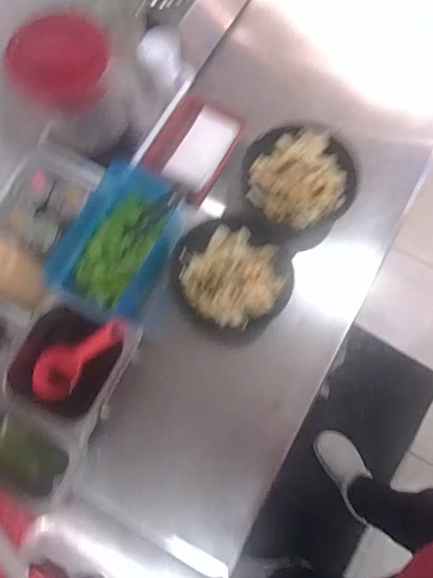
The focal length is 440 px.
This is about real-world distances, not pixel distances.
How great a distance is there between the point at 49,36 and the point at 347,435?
1254 mm

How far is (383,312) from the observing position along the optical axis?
1.53 metres

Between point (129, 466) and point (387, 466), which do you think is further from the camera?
point (387, 466)

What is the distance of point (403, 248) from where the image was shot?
1500 millimetres

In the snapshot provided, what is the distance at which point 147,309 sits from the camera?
68.4 cm

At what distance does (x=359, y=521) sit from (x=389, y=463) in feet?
0.64

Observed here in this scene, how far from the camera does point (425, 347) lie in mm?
1511

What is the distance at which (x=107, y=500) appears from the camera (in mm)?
642

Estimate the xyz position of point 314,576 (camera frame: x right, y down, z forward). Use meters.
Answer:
(0.288, 0.842, 1.259)

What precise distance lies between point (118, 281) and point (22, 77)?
0.972 feet

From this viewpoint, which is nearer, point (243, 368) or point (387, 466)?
point (243, 368)

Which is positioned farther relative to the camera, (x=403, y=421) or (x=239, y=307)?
(x=403, y=421)

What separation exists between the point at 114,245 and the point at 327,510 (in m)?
1.09

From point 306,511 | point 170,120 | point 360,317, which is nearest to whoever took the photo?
point 170,120

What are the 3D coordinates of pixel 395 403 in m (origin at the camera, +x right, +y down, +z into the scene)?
(0.575, 0.365, 1.367)

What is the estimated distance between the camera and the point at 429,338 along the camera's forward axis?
4.942 feet

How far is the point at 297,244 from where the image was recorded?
674 mm

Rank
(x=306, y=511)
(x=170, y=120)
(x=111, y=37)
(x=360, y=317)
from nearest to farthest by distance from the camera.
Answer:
1. (x=111, y=37)
2. (x=170, y=120)
3. (x=306, y=511)
4. (x=360, y=317)

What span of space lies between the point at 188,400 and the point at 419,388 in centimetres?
98.9

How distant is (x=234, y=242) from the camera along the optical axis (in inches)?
26.83

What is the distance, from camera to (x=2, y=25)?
60.4 centimetres

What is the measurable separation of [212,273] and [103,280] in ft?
0.54

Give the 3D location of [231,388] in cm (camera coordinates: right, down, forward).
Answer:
(2.4, 15.6, 68.3)
